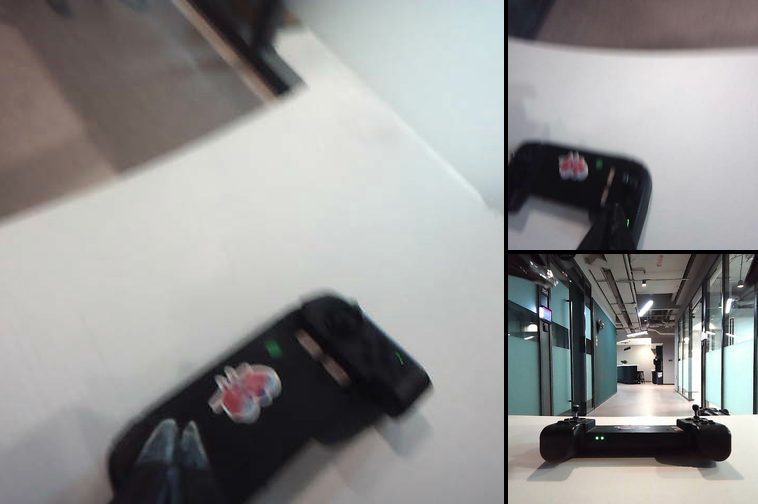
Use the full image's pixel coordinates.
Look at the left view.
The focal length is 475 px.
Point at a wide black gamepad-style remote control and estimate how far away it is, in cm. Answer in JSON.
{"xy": [269, 416], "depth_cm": 31.1}
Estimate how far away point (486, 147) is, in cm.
112.5
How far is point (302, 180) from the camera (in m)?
0.480
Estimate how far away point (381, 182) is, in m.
0.508
